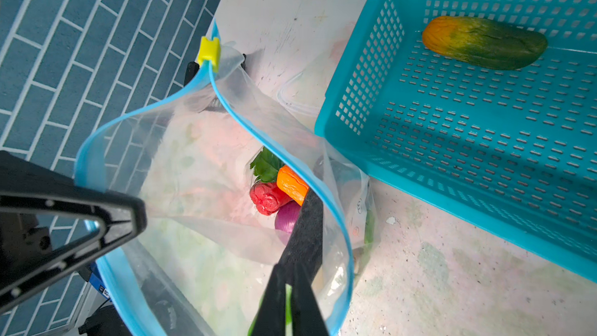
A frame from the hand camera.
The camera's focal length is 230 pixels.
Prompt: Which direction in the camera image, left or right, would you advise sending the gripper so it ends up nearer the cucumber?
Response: Right

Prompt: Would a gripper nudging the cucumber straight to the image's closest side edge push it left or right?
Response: Right

